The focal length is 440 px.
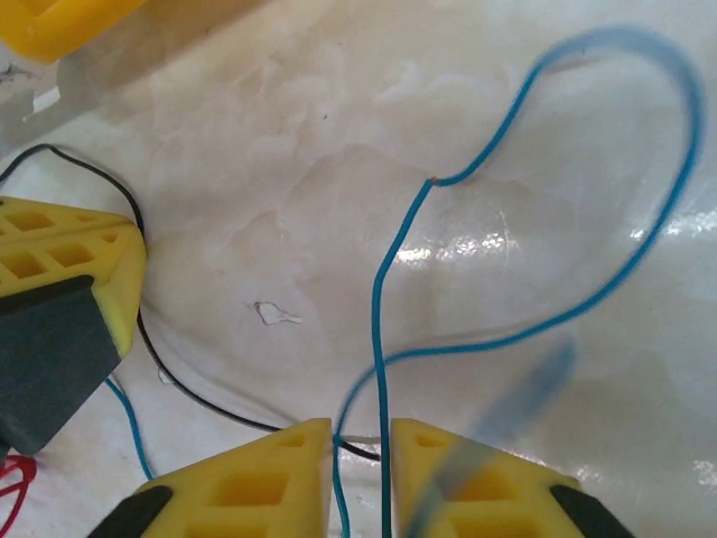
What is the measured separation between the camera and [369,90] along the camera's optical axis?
0.114 meters

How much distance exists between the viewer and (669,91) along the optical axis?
0.293ft

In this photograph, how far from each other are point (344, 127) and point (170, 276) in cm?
7.8

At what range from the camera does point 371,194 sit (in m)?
0.117

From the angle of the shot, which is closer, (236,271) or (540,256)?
(540,256)

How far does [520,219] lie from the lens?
0.339 ft

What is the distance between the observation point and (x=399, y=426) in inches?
3.32

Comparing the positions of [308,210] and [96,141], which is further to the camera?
[96,141]

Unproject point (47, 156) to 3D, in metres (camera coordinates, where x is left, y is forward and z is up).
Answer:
(0.119, 0.167, 0.045)

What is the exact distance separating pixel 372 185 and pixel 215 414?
9.3cm

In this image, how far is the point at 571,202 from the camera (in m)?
0.099

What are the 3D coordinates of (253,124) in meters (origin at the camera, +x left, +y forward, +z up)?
(0.031, 0.129, 0.044)

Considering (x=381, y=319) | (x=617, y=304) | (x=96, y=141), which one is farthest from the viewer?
(x=96, y=141)

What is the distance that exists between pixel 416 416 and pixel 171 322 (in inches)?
3.49

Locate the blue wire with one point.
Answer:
[472, 174]

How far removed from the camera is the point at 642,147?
0.092 metres

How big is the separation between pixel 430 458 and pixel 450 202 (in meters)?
0.062

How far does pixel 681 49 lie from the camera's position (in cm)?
8.8
